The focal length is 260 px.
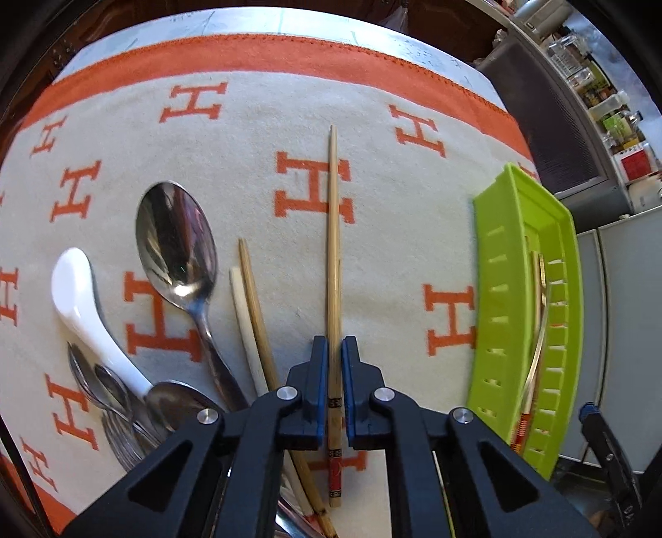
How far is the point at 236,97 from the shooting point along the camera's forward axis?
5.43 inches

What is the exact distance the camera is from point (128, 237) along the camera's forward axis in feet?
0.362

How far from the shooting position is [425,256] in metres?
0.154

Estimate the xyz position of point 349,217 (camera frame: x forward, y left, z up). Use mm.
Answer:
(144, -12, 37)

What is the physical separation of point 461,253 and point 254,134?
161mm

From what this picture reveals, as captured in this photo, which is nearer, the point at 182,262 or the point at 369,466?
the point at 182,262

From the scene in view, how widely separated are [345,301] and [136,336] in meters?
0.118

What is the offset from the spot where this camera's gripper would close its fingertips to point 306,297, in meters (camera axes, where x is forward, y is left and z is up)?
(0.001, 0.012, 0.026)

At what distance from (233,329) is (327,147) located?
0.403ft

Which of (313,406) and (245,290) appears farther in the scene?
(245,290)

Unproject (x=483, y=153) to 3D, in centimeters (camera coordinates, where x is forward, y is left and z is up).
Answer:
(19.1, -15.0, 12.4)

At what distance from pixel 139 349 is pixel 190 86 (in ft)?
0.614

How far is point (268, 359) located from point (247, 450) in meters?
0.067

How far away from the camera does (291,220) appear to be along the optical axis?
0.136m

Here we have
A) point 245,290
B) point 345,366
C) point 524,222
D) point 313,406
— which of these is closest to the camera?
point 313,406

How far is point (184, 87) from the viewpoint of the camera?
129mm

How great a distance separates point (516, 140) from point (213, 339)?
37.7 centimetres

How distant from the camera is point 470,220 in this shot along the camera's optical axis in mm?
170

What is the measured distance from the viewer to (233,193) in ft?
0.424

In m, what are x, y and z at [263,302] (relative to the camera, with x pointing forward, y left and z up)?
(0.126, 0.033, -0.011)

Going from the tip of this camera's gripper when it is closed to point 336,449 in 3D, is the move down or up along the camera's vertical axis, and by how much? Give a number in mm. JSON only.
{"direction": "down", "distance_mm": 57}

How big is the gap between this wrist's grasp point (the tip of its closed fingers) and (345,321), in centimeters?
1.7

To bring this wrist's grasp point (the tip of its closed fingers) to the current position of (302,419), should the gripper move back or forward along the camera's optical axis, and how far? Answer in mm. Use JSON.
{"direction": "back", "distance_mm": 58}

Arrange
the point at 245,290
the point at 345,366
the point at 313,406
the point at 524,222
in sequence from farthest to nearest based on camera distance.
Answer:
the point at 524,222 → the point at 245,290 → the point at 345,366 → the point at 313,406

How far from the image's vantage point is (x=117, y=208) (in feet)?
0.359

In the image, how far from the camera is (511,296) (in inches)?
5.06

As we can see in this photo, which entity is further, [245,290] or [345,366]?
[245,290]
